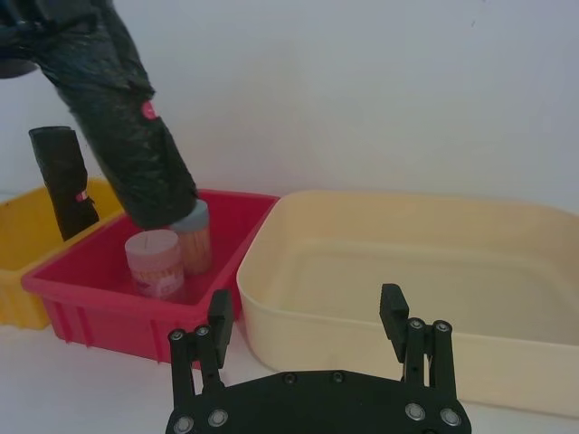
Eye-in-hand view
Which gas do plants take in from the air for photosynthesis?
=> Carbon dioxide
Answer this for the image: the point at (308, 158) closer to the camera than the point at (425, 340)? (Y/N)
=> N.
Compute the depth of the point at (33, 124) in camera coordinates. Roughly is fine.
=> About 60 centimetres.
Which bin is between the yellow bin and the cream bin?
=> The red bin
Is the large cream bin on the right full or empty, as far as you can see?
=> It looks empty
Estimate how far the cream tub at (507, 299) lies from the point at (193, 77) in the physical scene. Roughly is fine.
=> About 50 centimetres.
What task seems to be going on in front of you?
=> Small items seem to be being sorted or moved between coloured bins.
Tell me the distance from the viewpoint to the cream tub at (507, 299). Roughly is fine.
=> About 40 centimetres.
